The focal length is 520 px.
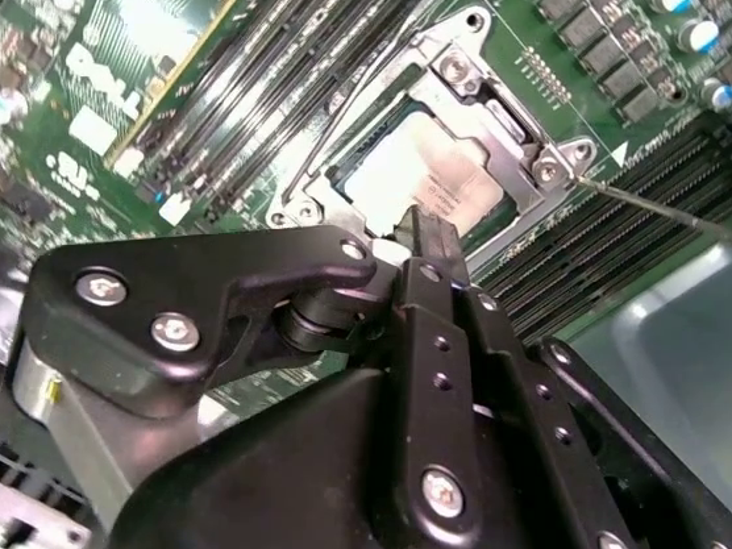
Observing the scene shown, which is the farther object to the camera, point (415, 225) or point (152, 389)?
point (415, 225)

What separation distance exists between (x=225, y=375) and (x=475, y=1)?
0.128 meters

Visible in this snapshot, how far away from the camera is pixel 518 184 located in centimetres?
17.2

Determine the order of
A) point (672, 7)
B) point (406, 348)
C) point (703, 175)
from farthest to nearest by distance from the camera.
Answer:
point (703, 175) → point (672, 7) → point (406, 348)

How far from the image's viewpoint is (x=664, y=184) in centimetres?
17.3

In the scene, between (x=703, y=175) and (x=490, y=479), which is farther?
(x=703, y=175)

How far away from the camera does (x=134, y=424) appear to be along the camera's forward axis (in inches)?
2.72

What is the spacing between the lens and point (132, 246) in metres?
0.082

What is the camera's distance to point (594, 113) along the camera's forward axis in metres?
0.166

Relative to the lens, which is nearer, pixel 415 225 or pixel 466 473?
pixel 466 473

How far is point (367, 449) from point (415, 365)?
0.016 meters

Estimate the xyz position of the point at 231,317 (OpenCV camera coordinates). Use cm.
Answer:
(-2.3, 0.7, 9.0)

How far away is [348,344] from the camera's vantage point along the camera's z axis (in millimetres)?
113

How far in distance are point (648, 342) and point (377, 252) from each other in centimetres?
11.9

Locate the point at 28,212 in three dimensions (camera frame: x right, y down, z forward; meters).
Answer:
(-0.129, -0.024, 0.202)

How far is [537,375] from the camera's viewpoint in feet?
0.319

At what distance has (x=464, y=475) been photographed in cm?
6.6

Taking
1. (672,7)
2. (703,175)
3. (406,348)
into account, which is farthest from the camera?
(703,175)

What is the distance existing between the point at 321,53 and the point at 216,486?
0.138m

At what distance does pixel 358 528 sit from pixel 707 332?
162 mm

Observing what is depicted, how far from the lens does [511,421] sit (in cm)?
8.8

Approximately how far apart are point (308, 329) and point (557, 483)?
56 mm

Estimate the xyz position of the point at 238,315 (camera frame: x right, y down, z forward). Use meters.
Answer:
(-0.022, 0.007, 0.092)
